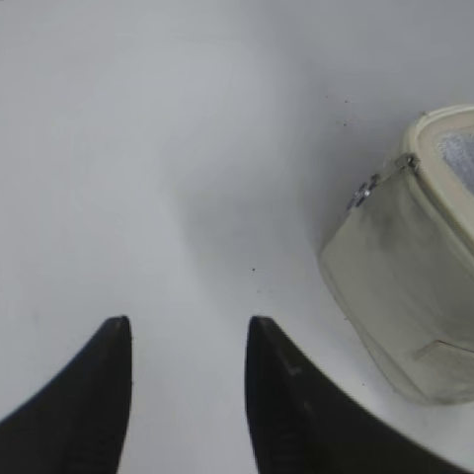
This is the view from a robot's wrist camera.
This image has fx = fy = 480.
1. What's the along-axis gap between the gripper tips and the bag near (415, 267)?
14.2 centimeters
2. Which way is the bag near (415, 267), left or right of the gripper jaws?
right
